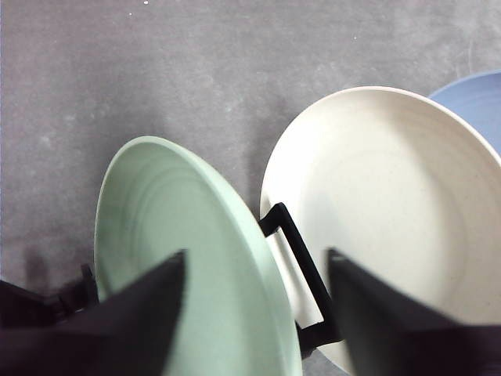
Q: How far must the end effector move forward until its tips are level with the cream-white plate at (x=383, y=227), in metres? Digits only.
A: 0.109
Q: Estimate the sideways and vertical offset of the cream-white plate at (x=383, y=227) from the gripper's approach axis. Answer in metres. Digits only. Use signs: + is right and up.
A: 0.089, -0.041
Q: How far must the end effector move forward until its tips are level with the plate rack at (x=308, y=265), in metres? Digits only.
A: 0.116
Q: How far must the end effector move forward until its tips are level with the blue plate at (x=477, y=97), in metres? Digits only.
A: 0.215
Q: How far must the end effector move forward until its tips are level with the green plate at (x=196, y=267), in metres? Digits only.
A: 0.052
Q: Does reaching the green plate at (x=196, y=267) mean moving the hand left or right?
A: left
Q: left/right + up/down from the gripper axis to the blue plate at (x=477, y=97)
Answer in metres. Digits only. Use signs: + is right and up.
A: 0.199, 0.036
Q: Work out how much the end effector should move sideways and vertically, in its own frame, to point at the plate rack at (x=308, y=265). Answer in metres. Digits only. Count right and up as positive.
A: 0.039, -0.076
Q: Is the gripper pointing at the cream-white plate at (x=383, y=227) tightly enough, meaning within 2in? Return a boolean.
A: false
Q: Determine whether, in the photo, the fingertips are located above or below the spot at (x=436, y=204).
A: below
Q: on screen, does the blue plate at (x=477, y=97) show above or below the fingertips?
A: above
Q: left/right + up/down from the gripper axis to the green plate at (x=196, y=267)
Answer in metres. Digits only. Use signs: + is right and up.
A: -0.032, -0.037
